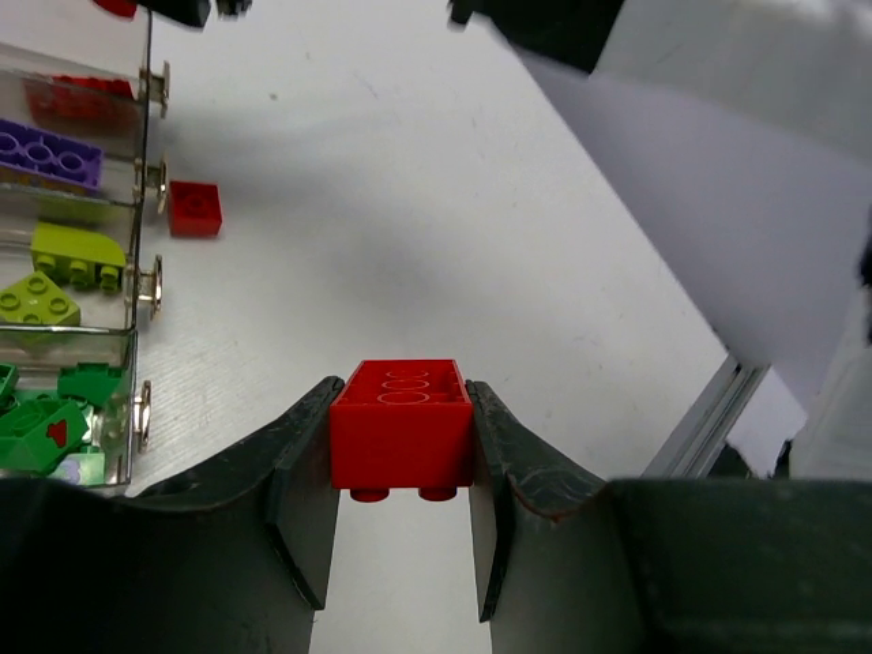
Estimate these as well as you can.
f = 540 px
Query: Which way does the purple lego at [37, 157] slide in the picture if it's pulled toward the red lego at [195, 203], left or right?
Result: right
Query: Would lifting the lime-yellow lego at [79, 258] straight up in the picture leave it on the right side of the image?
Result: no
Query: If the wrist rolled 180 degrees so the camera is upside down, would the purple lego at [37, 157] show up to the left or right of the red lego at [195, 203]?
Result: right
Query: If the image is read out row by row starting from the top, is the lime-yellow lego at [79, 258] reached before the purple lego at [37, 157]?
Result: no
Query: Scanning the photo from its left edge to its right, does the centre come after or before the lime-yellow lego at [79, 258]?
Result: after
